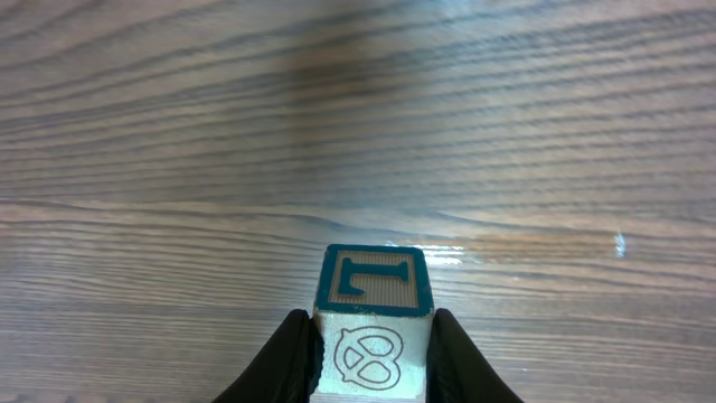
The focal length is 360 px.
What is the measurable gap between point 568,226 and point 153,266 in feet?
0.80

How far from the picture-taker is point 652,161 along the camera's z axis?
0.18 metres

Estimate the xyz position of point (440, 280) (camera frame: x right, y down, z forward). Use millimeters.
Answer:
(48, 46, 216)

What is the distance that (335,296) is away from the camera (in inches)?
3.56

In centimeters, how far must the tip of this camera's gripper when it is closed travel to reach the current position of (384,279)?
1.5

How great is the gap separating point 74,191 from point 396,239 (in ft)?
0.60

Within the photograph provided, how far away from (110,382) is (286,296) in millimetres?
164

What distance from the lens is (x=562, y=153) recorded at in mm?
180

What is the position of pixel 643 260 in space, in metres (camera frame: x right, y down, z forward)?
(0.161, 0.033, 0.204)

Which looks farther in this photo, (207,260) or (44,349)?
(44,349)

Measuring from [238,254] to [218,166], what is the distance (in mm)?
55

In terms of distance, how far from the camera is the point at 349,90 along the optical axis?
172 mm

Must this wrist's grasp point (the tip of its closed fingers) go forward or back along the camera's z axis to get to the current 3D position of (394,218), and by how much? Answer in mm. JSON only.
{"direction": "forward", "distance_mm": 104}

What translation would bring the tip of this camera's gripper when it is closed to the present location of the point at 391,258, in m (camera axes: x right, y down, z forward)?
(0.010, -0.018, 0.009)

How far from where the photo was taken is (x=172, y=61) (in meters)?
0.17

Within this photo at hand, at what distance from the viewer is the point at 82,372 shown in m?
0.26

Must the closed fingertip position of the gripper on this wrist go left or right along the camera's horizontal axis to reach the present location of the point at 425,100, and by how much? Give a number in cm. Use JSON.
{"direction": "right", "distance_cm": 3.3}

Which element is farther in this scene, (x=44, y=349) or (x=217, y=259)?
(x=44, y=349)

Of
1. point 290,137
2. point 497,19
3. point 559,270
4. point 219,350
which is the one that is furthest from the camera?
point 219,350

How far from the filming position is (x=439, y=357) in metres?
0.07

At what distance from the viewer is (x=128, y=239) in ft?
0.70

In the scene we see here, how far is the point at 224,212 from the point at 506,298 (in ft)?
0.57

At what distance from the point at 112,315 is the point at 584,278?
29.8cm

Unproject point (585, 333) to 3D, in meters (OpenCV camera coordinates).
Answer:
(0.143, 0.082, 0.228)

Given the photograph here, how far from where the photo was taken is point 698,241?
0.647 feet

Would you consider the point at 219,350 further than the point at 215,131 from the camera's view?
Yes

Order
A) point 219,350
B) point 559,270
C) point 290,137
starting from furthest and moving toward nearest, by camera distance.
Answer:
point 219,350 → point 559,270 → point 290,137
